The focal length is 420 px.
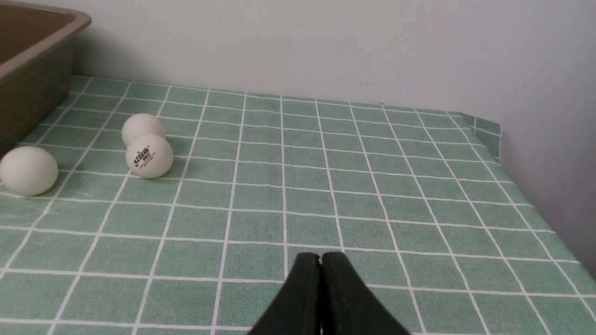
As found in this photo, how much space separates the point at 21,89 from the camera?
374mm

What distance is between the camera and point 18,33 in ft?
1.53

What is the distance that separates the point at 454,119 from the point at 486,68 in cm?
7.7

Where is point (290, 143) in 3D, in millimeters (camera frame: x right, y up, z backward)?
(-19, 35, -470)

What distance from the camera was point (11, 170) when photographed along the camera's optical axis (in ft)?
1.06

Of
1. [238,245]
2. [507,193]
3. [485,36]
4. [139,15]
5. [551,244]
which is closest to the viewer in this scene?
[238,245]

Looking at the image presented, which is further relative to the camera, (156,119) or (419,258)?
(156,119)

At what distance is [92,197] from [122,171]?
4.1cm

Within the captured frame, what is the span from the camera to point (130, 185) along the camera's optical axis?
1.223 feet

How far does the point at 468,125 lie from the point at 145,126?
417 mm

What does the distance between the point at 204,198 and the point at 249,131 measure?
132 millimetres

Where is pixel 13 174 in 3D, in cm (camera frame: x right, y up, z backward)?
(-22.5, 0.1, -32.5)

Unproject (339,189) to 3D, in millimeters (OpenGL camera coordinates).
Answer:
(32, -14, -410)

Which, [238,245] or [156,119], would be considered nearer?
[238,245]

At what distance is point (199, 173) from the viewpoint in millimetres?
402

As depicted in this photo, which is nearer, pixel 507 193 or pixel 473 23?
pixel 507 193

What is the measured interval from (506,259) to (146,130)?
0.34 m

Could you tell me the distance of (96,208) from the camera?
343mm

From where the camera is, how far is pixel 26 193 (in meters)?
0.34

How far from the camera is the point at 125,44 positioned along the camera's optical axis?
52.2cm

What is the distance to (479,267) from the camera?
1.140ft

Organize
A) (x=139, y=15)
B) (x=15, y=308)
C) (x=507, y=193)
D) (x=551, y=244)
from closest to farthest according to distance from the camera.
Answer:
(x=15, y=308)
(x=551, y=244)
(x=507, y=193)
(x=139, y=15)

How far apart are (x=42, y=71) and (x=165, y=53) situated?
156mm
